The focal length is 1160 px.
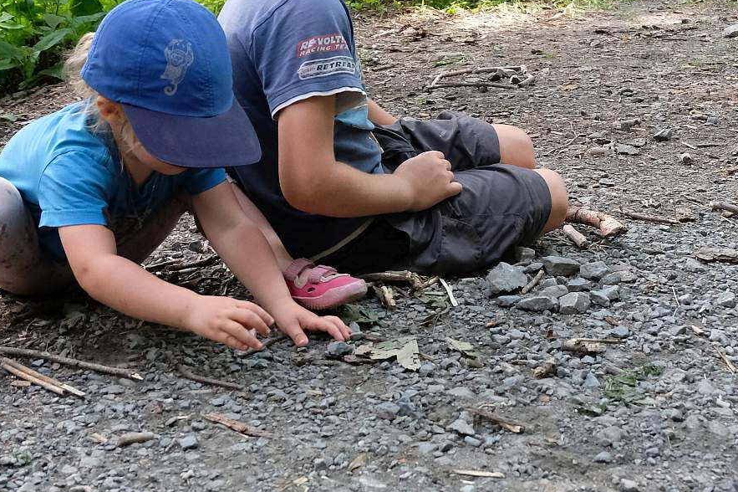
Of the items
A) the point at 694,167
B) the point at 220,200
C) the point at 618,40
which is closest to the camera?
the point at 220,200

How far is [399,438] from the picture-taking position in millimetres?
2410

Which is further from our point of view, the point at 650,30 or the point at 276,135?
the point at 650,30

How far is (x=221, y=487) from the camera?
2274 millimetres

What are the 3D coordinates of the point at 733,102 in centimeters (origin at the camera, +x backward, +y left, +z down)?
(-474, -154, -60)

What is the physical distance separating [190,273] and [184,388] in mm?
640

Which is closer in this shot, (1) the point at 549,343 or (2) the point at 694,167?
(1) the point at 549,343

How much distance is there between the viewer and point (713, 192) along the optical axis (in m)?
3.80

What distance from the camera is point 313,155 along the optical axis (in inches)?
109

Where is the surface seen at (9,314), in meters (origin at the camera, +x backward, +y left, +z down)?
(-3.07, 0.88, 0.17)

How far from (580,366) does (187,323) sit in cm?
89

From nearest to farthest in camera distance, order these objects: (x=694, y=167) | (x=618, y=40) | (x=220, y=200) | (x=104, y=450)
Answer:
(x=104, y=450)
(x=220, y=200)
(x=694, y=167)
(x=618, y=40)

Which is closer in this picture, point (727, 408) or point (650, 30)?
point (727, 408)

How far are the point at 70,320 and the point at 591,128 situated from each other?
7.56ft

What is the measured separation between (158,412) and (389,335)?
23.0 inches

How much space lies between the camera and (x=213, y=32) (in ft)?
8.68

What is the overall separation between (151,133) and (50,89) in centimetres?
305

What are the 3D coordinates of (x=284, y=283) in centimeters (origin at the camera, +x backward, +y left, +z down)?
(-291, 20, 9)

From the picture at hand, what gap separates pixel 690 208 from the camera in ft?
12.0

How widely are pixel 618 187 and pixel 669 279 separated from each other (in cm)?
82

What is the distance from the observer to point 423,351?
9.09 ft

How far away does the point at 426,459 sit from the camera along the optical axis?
7.66 feet

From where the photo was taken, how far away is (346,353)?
276 cm
